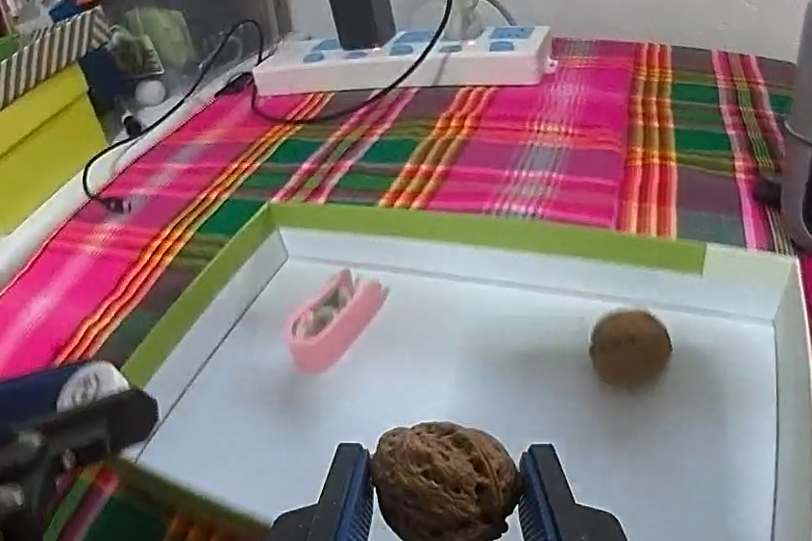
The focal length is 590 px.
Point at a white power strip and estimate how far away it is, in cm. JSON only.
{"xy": [504, 56], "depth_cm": 40.5}
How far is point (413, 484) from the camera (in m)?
0.11
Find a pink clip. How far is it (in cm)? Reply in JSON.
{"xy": [323, 330], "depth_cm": 24.1}
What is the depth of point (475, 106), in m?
0.40
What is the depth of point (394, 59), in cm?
43.1
